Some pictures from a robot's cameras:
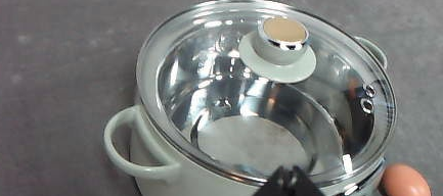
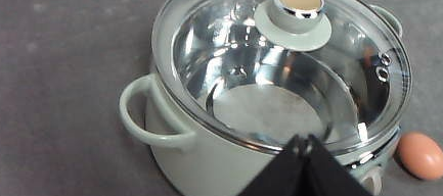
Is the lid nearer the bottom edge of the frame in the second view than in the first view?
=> no
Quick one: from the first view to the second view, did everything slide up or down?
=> up
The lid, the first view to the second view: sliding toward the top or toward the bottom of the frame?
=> toward the top
